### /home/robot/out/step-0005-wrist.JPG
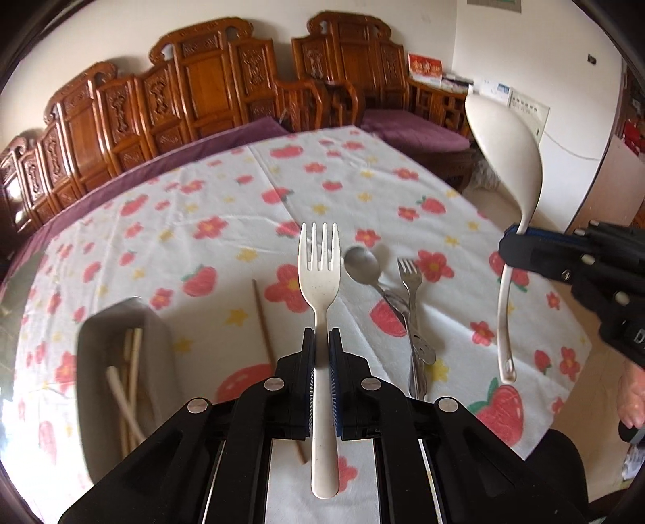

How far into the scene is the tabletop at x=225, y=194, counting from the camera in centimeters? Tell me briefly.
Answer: It's 41.9 centimetres away.
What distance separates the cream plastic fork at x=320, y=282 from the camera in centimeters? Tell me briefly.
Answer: 14.4 centimetres, roughly.
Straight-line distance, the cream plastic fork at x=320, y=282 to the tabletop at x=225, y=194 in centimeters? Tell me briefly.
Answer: 36.1 centimetres
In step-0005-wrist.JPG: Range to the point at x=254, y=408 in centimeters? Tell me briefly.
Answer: Approximately 6.6 centimetres.
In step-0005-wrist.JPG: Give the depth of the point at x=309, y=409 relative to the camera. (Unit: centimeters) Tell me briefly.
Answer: The depth is 7.2 centimetres.
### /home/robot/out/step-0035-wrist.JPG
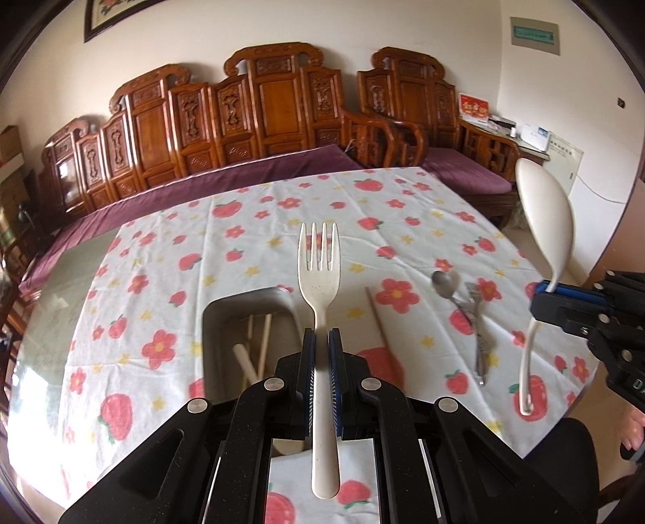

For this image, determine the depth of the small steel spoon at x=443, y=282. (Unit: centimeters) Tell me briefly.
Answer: The small steel spoon at x=443, y=282 sits about 37.2 centimetres away.
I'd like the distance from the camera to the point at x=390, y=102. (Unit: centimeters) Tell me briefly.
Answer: Its depth is about 114.4 centimetres.
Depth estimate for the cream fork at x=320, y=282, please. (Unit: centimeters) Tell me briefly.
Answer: I'd say 14.7 centimetres.
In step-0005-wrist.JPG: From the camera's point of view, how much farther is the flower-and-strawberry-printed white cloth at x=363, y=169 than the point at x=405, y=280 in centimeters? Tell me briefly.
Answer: Estimated 17.8 centimetres.
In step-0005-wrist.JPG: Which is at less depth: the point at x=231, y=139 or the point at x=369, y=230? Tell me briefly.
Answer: I'd say the point at x=369, y=230.
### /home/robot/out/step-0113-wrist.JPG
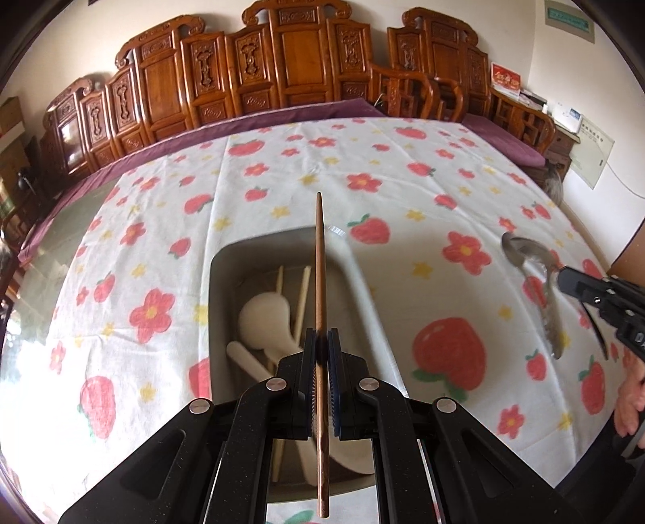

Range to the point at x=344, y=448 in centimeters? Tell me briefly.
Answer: Its depth is about 14.8 centimetres.
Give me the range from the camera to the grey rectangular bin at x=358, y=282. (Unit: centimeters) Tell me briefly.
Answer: I'd estimate 19.3 centimetres.
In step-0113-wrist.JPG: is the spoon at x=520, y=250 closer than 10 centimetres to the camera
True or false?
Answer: False
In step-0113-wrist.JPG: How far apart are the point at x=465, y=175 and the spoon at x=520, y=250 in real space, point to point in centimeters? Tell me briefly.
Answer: Straight line: 19.9 centimetres.
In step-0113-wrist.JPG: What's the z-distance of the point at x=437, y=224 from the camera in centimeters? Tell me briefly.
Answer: About 30.0 centimetres from the camera.
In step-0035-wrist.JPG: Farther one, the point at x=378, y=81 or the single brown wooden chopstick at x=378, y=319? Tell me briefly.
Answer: The point at x=378, y=81.
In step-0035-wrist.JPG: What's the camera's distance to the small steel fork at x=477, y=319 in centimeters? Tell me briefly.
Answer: 33.3 centimetres.
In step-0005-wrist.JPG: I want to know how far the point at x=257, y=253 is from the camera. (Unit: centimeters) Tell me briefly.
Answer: I'd estimate 32.1 centimetres.
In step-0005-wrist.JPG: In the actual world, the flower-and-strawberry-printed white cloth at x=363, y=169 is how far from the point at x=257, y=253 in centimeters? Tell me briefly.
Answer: roughly 28.5 centimetres
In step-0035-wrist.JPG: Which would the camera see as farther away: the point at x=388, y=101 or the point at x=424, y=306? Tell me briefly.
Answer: The point at x=388, y=101, it's more distant.
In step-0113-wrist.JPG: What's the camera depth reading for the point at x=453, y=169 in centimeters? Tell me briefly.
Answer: Around 39.5 centimetres.
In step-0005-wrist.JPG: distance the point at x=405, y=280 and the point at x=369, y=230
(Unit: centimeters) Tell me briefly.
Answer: Best guess: 9.8 centimetres.
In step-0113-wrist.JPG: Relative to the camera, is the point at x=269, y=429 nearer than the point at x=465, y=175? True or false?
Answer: True
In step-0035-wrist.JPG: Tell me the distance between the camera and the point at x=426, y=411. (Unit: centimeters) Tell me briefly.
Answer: I'd estimate 6.8 centimetres.
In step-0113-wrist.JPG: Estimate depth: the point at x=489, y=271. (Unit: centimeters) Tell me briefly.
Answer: About 25.3 centimetres from the camera.
